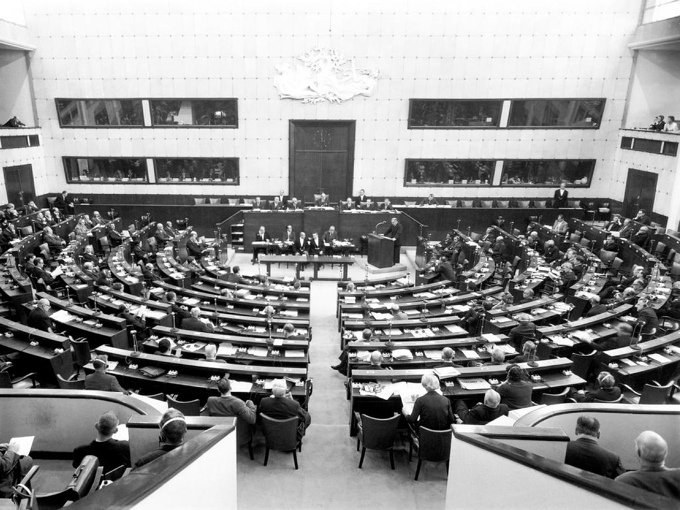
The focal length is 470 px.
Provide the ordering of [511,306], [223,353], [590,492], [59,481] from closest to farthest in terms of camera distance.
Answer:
[590,492]
[59,481]
[223,353]
[511,306]

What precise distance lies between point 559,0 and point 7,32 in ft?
75.3

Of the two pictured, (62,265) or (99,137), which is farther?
(99,137)

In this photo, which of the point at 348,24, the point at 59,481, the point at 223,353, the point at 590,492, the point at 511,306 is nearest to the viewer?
the point at 590,492

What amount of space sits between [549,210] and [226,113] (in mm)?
15250

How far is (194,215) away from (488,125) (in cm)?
1394

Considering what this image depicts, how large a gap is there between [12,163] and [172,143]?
655cm

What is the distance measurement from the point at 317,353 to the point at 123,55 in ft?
57.5

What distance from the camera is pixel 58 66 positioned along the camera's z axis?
68.9ft

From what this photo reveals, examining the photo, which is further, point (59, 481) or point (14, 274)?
point (14, 274)

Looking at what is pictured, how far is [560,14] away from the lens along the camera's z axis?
65.9ft

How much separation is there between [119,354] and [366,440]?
4386 mm

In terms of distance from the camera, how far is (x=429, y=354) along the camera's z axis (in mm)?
8664

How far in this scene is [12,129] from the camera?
19.8 metres

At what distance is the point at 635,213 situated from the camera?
2030 cm

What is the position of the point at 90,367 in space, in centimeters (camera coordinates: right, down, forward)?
(-406, 183, 764)

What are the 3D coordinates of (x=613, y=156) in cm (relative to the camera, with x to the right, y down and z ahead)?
(1263, -455, 2162)

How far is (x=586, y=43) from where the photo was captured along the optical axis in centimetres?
2044

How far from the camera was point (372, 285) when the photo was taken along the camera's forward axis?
1370 cm

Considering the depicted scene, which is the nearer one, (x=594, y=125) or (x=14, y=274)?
(x=14, y=274)

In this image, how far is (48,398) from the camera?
17.6ft

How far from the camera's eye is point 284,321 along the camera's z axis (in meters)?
10.2

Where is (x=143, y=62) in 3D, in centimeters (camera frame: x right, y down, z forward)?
(-868, -851, 2075)
